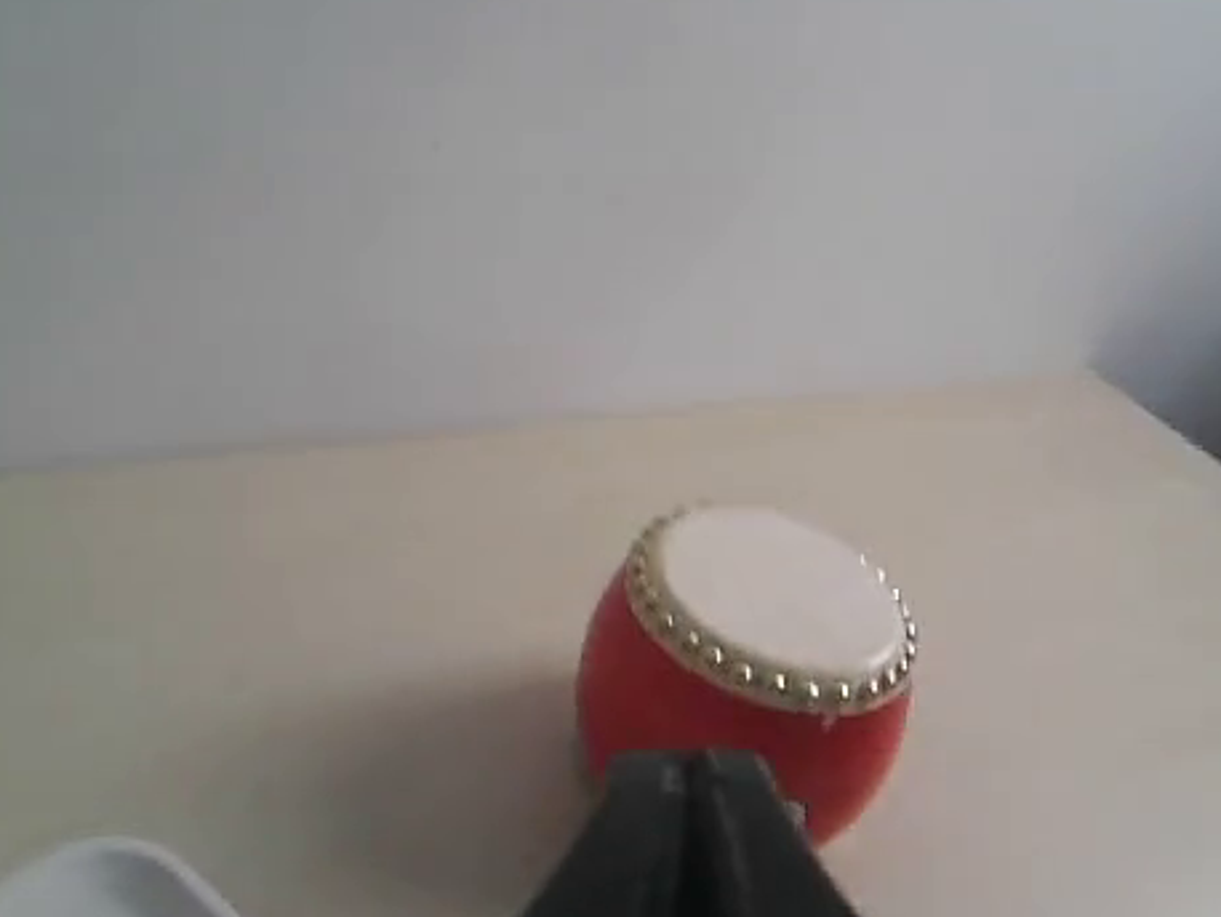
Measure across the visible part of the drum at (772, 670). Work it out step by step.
True size ≈ 13.2 cm
Opposite edges: (593, 620), (911, 710)
Size in the image = √((911 - 593)² + (710 - 620)²) = 330 px
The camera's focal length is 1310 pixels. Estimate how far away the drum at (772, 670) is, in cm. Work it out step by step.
Distance = focal length · true size / size in the image = 1310 · 13.2 / 330 = 52.4 cm
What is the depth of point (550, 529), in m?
0.710
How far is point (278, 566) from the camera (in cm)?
62.3
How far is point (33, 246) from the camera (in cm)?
53.2
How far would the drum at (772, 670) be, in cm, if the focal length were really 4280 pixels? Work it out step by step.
Distance = focal length · true size / size in the image = 4280 · 13.2 / 330 = 171.2 cm
